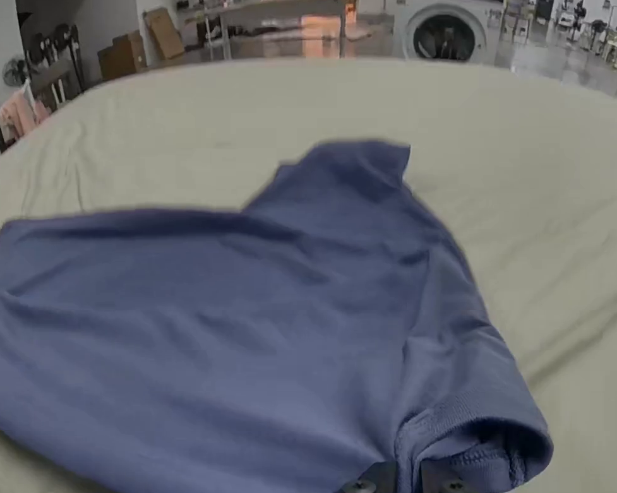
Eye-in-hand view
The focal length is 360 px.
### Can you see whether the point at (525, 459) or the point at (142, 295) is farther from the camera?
The point at (142, 295)

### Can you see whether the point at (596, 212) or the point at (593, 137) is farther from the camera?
The point at (593, 137)

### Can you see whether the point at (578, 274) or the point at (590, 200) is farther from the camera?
The point at (590, 200)

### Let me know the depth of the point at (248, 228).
33.2 cm

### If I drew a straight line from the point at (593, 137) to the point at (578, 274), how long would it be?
41.7 cm

